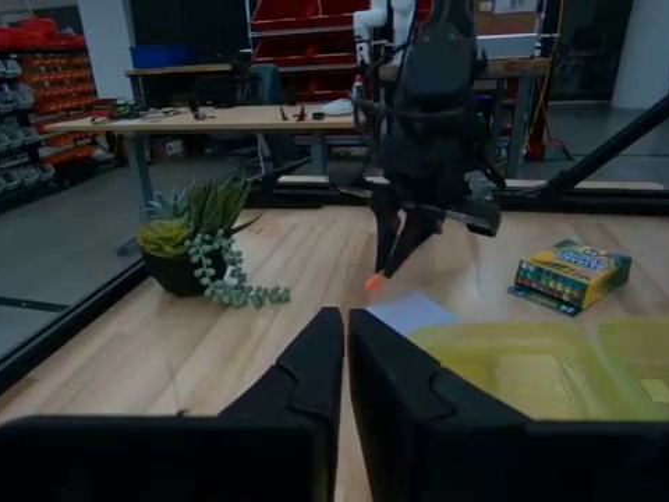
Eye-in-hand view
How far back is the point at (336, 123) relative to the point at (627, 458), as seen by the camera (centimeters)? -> Just about 200 cm.
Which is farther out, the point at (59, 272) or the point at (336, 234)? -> Probably the point at (59, 272).
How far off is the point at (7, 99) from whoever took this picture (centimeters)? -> The point at (7, 99) sits about 325 cm away.
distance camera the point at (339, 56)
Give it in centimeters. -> 356 cm or so.
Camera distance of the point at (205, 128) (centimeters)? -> The point at (205, 128) sits about 208 cm away.
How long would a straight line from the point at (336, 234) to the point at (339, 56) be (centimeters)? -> I get 327 cm.
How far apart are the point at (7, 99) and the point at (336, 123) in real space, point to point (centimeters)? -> 281 cm
